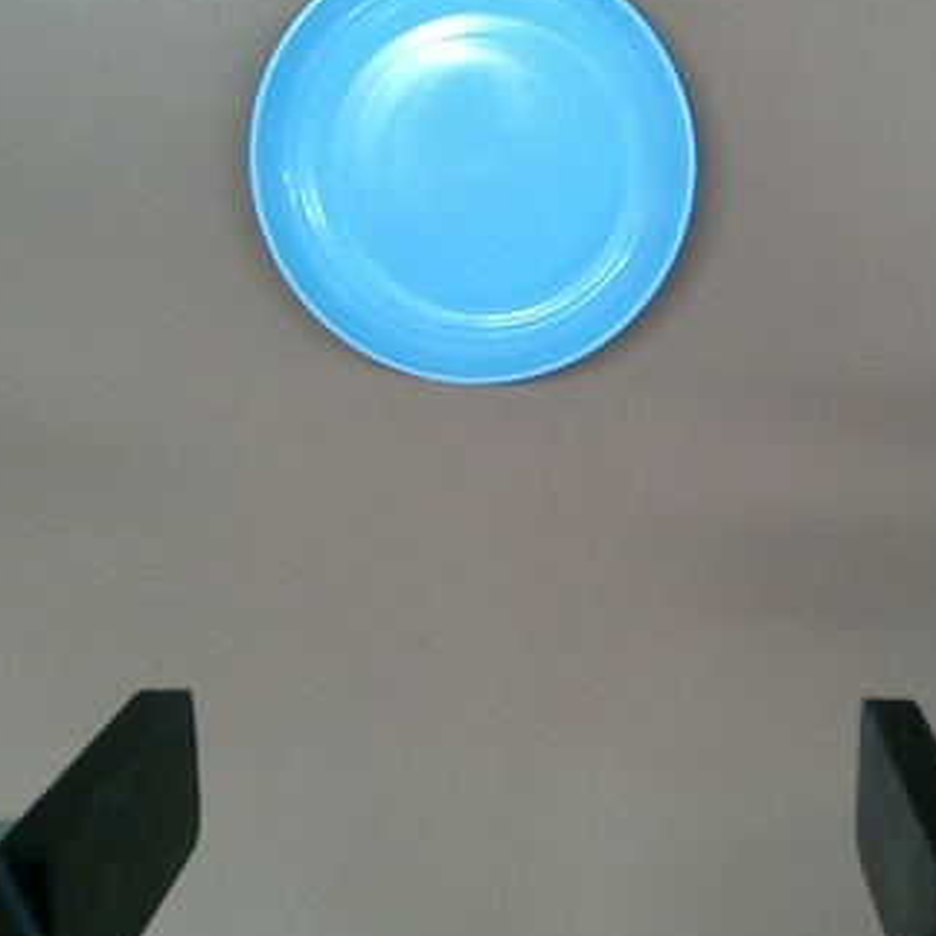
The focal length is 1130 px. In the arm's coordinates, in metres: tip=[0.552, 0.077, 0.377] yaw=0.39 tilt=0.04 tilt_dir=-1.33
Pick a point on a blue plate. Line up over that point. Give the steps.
Blue plate: at (472, 138)
Going straight down, the gripper lands at: (585, 316)
Gap right in the image ≈ -0.051 m
Gap up in the image ≈ 0.083 m
Image right, in the arm's axes = (cos(yaw), sin(yaw)) = (cos(0.39), sin(0.39)) = (0.925, 0.380)
Image up, in the arm's axes = (-sin(yaw), cos(yaw)) = (-0.380, 0.925)
Move = gap right × image right + gap up × image up = -0.051 × (0.925, 0.380) + 0.083 × (-0.380, 0.925) = (-0.079, 0.057) m
Target = tip + move = (0.552, 0.077) + (-0.079, 0.057) = (0.473, 0.134) m
Length of the move = √((-0.079)² + 0.057²) = 0.097 m
Already lined up (within 0.02 m)? 0.097 ≥ 0.02, so no
